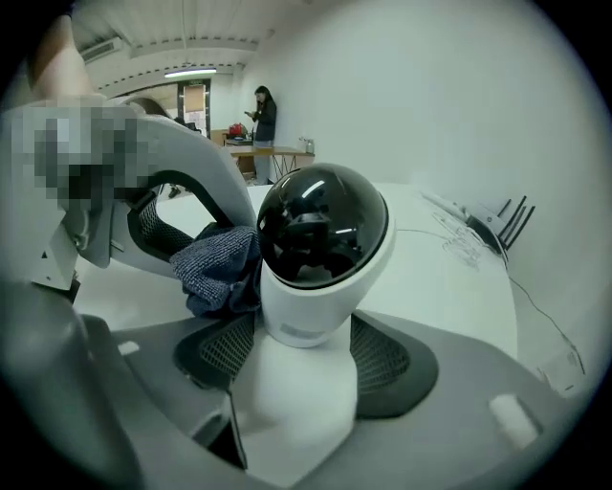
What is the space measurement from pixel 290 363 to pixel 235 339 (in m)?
0.050

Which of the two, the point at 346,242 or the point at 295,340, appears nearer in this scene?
the point at 346,242

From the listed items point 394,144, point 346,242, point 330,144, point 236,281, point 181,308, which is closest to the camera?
point 346,242

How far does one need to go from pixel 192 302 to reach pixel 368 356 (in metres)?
0.102

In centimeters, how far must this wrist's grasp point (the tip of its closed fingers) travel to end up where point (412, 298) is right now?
14.5

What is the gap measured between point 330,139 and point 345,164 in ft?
0.982

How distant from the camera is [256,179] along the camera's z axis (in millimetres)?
2274

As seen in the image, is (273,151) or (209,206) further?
(273,151)

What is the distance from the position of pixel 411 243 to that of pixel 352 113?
1.185m

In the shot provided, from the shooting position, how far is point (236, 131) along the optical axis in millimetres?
2689

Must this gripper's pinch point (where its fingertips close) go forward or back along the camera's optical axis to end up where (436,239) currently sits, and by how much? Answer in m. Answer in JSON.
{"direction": "forward", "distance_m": 0.151}

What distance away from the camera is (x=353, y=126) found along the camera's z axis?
0.906 m

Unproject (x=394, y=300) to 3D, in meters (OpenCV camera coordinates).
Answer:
(0.104, 0.067, 0.141)

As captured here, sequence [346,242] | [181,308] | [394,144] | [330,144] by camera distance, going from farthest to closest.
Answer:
[330,144], [394,144], [181,308], [346,242]

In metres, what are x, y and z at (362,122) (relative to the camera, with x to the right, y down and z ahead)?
(0.436, -0.856, 0.835)

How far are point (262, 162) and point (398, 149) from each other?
1.982m

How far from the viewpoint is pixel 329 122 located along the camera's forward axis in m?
1.075

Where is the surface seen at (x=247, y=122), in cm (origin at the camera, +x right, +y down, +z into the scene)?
(-128.9, -274.7, 266.6)

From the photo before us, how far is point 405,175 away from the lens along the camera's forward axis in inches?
28.57

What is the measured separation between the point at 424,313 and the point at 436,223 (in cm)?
34.4

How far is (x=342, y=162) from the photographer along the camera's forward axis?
3.606 feet

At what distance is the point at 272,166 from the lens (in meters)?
2.133

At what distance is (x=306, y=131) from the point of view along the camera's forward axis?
134.7 centimetres

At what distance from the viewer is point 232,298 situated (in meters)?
0.074

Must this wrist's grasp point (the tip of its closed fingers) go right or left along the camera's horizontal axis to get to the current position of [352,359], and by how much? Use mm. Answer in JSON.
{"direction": "right", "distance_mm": 47}

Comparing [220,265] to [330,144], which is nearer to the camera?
[220,265]

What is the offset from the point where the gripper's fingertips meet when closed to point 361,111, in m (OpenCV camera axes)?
(0.436, -0.994, 0.694)
